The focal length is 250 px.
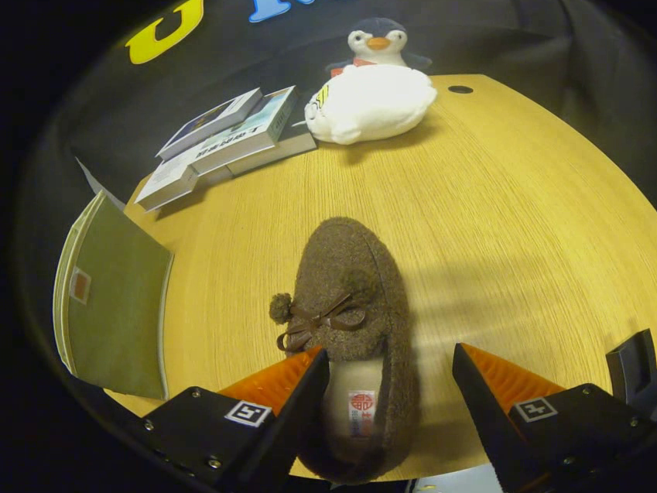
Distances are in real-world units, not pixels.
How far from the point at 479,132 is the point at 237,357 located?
462mm

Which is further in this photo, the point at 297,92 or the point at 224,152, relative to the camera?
the point at 297,92

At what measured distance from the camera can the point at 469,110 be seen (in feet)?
1.089

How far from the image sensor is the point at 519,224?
0.652 ft

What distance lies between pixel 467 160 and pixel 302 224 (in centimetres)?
22.4

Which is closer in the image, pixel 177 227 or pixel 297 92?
pixel 177 227

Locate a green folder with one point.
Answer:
(113,304)

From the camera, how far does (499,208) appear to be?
0.216 m

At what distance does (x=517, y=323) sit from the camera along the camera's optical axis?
158 mm

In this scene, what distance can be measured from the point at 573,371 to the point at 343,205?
314 mm

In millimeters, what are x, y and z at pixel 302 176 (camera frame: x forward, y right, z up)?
(352, -40, 113)

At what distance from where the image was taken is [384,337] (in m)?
0.142

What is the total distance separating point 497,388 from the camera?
7.4cm

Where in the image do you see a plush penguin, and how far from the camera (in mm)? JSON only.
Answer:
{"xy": [372, 92], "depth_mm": 273}

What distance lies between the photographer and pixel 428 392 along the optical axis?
160 mm

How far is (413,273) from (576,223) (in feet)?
0.635

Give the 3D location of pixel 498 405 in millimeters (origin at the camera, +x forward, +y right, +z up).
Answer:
(61, 59, -71)

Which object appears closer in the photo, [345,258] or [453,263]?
[345,258]

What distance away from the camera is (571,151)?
214 mm
